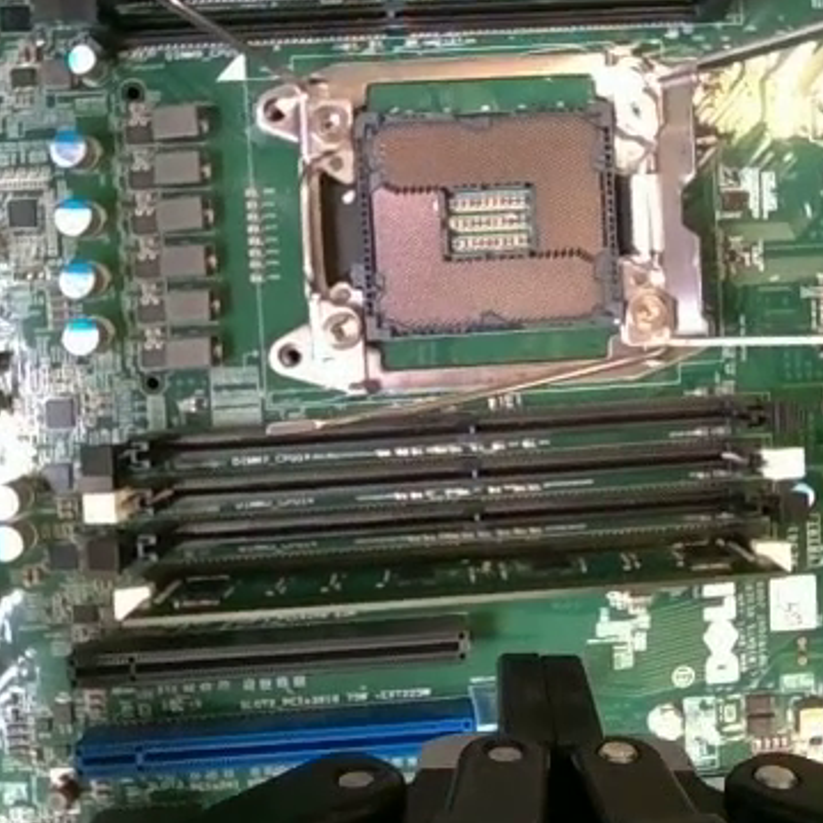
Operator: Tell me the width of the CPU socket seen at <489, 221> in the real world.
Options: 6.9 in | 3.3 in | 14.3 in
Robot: 3.3 in
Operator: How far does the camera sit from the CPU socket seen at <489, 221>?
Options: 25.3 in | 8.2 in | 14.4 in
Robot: 8.2 in
